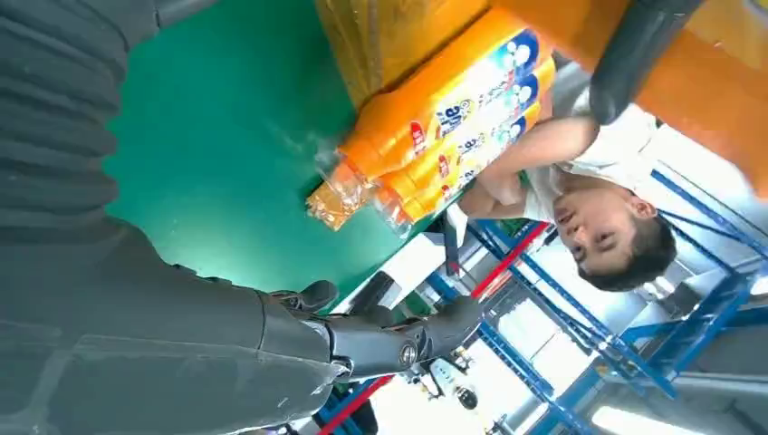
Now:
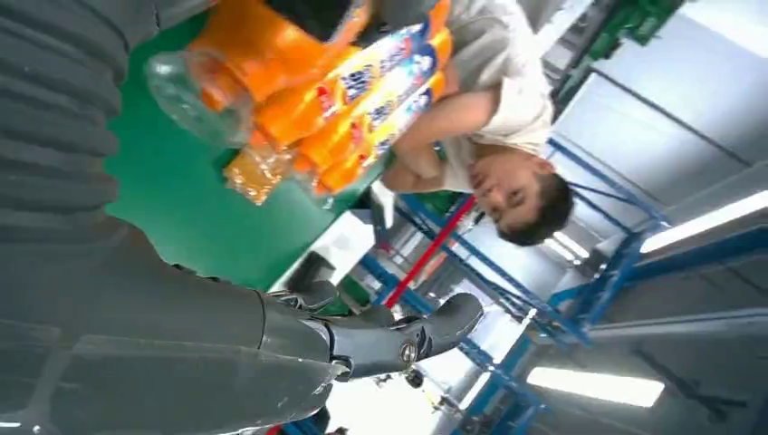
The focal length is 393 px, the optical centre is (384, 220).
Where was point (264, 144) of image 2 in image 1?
[350, 177]
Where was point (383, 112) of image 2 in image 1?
[474, 145]
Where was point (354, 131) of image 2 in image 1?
[441, 164]
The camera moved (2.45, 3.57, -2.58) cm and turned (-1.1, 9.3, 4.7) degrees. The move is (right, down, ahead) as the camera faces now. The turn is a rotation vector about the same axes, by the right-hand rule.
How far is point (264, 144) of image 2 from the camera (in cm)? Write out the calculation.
Same point in image 1: (350, 177)
Lens distortion: small
Corrected for the turn = (350, 177) rotated by (1.1, -9.3, -4.7) degrees = (280, 174)
Disparity in y = 174 - 144 = 30 px
Pixels from centre = 174 - 220 = -46 px
Depth = (focal length * move down - pixels from centre * move ahead) / disparity = (393 * 3.57 - (-46) * (-2.58)) / 30 = (1403.01 - 118.68) / 30 = 1284.33 / 30 = 42.8 cm
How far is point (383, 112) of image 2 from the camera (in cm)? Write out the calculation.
Same point in image 1: (474, 145)
Lens distortion: small
Corrected for the turn = (474, 145) rotated by (1.1, -9.3, -4.7) degrees = (402, 134)
Disparity in y = 134 - 112 = 22 px
Pixels from centre = 134 - 220 = -86 px
Depth = (focal length * move down - pixels from centre * move ahead) / disparity = (393 * 3.57 - (-86) * (-2.58)) / 22 = (1403.01 - 221.88) / 22 = 1181.13 / 22 = 53.7 cm
